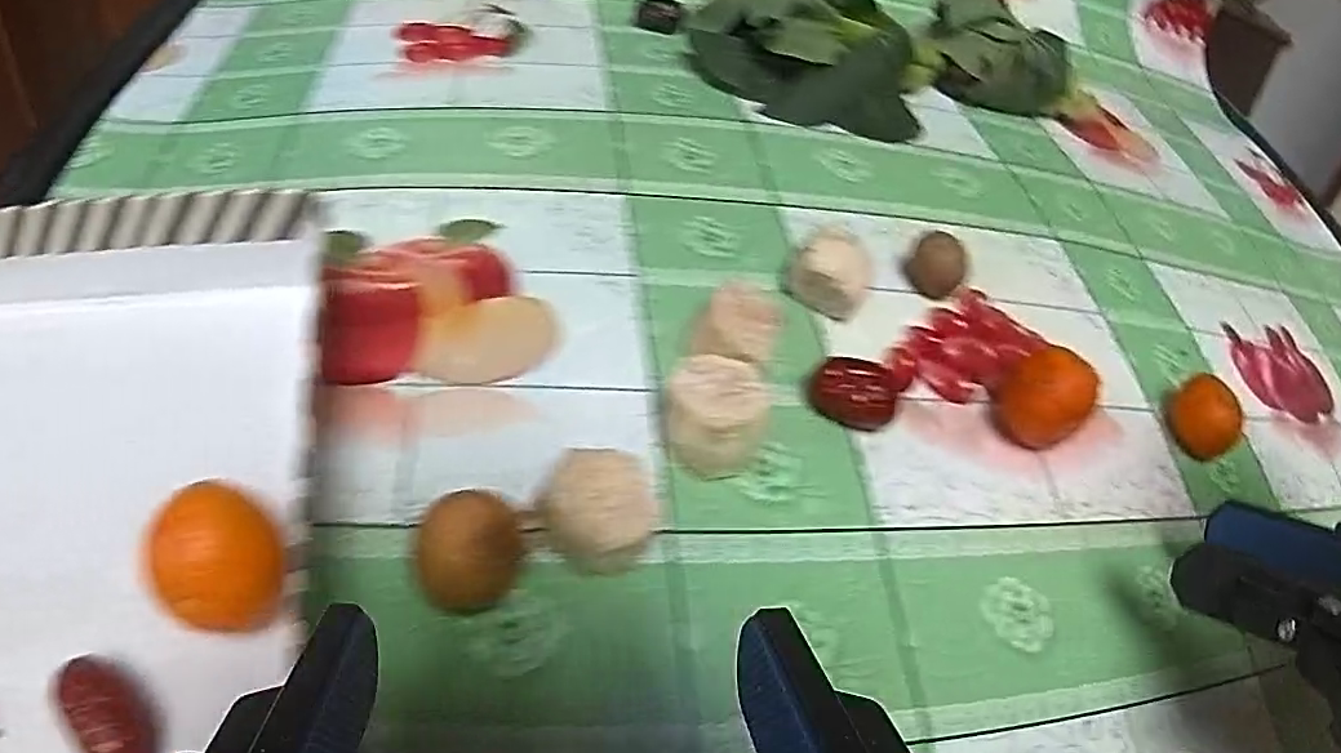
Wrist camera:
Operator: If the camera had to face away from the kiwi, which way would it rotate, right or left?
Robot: right
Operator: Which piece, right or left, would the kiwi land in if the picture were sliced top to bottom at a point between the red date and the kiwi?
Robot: right
